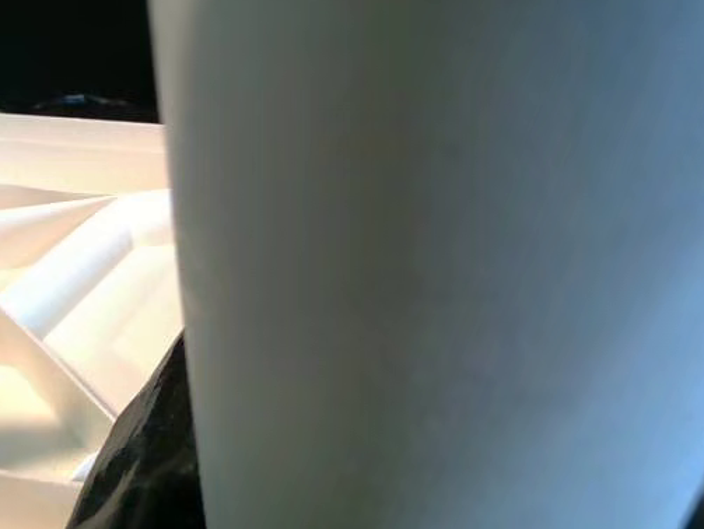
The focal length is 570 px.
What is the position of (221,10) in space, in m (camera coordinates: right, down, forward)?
(-0.011, -0.022, 0.047)

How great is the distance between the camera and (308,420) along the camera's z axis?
0.190ft

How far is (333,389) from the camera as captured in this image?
5.6 cm

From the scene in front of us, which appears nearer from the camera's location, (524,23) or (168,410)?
(524,23)

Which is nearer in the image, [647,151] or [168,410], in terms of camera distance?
[647,151]

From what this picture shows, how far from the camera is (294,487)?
2.42 inches

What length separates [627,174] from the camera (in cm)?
4.8

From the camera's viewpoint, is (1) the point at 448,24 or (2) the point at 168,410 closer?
(1) the point at 448,24

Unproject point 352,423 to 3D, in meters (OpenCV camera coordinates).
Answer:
(0.000, 0.016, 0.057)

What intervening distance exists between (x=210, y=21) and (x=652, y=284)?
0.150 feet

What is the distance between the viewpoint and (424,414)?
0.06 metres

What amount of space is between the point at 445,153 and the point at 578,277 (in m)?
0.02

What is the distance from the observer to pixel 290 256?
0.05 metres

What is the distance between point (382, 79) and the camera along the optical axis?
0.04 meters

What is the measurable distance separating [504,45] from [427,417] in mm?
34

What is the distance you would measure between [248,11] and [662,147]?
1.42 inches

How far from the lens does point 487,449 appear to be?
2.27 inches

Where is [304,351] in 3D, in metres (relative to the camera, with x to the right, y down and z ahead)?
(-0.005, 0.008, 0.055)

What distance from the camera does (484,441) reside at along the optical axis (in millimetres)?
57
